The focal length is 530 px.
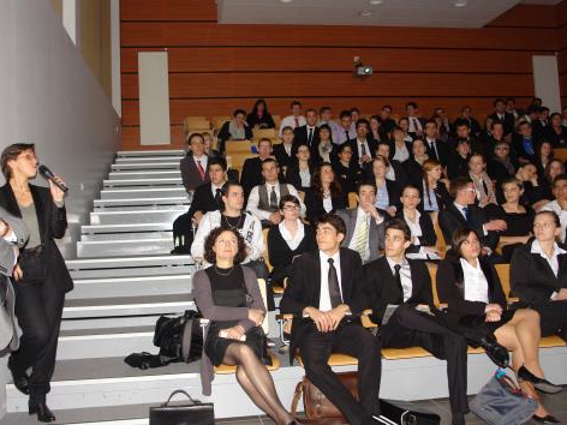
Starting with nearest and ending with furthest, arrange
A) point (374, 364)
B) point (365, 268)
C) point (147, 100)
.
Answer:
1. point (374, 364)
2. point (365, 268)
3. point (147, 100)

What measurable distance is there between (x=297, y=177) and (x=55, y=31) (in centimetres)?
277

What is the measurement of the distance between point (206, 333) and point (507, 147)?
5183 mm

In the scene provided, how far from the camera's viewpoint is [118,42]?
9414 mm

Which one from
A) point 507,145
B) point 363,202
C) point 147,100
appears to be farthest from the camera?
point 147,100

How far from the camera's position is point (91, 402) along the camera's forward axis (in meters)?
3.09

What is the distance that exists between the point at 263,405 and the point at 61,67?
3827mm

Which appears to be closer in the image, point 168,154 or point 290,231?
point 290,231

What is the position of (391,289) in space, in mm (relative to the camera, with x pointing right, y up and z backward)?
(702, -508, -3547)

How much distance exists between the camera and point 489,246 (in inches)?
183

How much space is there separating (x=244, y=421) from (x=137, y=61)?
7.87 metres

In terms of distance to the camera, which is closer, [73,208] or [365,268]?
[365,268]

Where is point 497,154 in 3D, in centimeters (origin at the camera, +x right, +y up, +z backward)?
(270, 74, -691)

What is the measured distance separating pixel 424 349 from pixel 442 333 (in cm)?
19

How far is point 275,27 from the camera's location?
32.7ft

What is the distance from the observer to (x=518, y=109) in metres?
9.64

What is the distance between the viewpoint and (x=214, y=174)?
502 cm

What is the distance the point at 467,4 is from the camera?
9.13m

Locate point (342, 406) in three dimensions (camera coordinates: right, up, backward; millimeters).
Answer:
(317, -1040, -2888)

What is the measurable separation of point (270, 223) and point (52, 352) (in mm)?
2338

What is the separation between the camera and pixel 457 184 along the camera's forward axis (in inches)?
192

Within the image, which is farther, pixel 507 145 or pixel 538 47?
pixel 538 47

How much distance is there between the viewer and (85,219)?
18.0 feet
